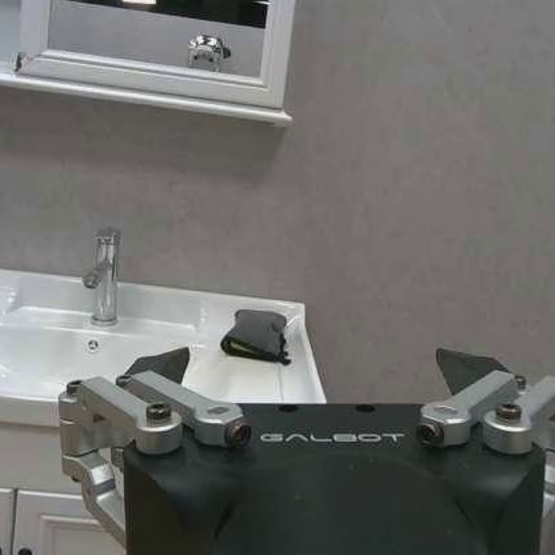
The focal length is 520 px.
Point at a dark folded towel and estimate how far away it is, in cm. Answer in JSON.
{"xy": [255, 334], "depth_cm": 96.6}
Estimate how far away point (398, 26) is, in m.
1.052
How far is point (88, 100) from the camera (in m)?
1.035
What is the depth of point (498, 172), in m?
1.105
